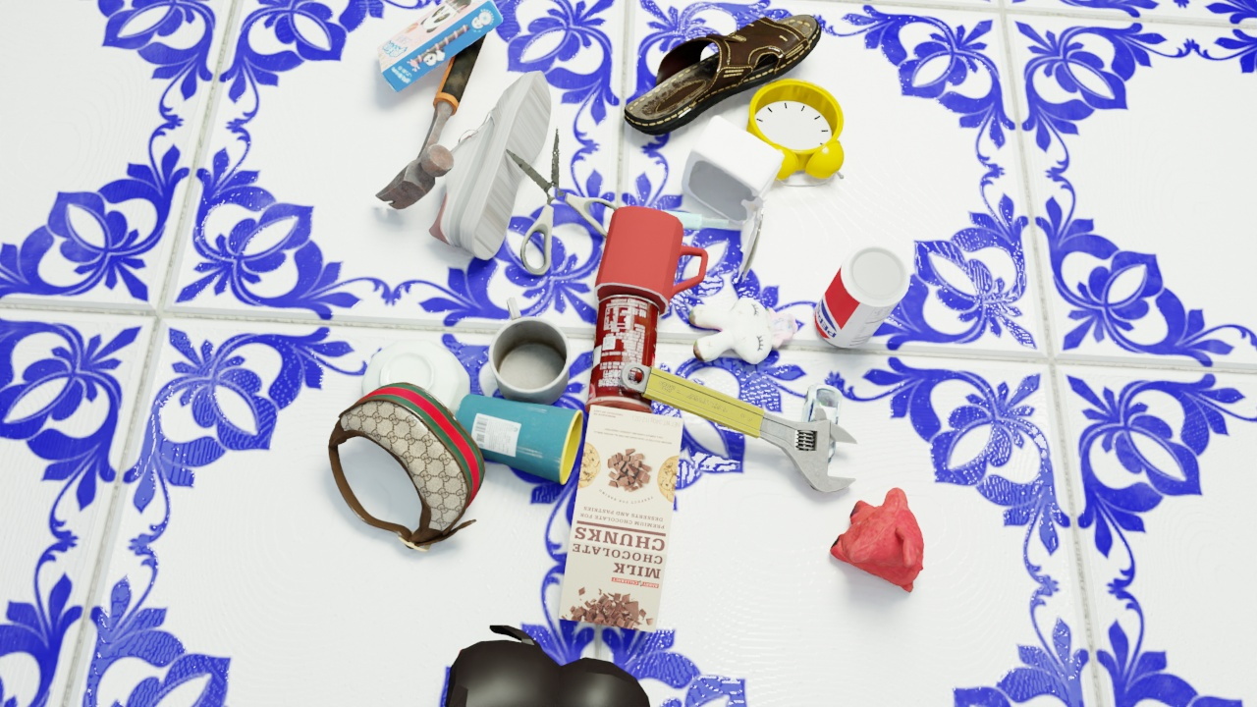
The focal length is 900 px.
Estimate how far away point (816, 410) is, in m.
0.957
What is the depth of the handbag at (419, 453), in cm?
89.5
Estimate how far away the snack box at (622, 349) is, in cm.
96.2
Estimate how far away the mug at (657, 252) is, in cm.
99.6
